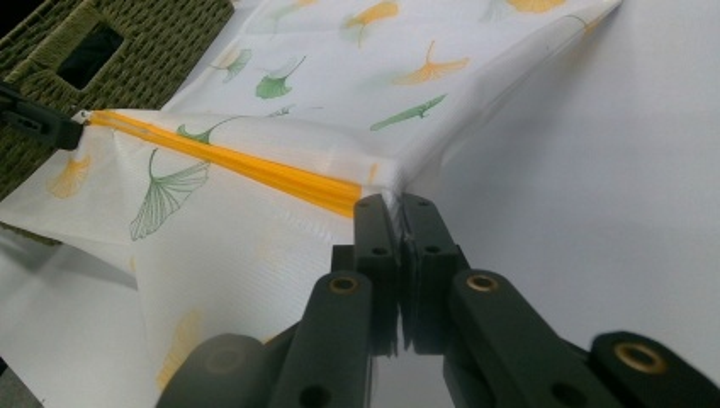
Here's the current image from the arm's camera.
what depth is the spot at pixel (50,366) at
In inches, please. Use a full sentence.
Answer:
The distance between the lens and the spot at pixel (50,366) is 11.5 inches.
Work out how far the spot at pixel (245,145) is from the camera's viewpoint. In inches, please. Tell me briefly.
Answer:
The spot at pixel (245,145) sits 8.0 inches from the camera.
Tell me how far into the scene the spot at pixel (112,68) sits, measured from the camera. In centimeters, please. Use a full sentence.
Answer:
Seen from the camera, the spot at pixel (112,68) lies at a depth of 40.4 centimeters.
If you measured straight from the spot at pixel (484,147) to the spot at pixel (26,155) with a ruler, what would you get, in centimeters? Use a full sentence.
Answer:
The estimated distance from the spot at pixel (26,155) to the spot at pixel (484,147) is 40.7 centimeters.
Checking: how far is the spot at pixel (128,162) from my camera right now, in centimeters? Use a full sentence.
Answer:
Measured from the camera, the spot at pixel (128,162) is 25.0 centimeters away.
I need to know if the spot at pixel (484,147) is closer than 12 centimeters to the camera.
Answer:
Nope
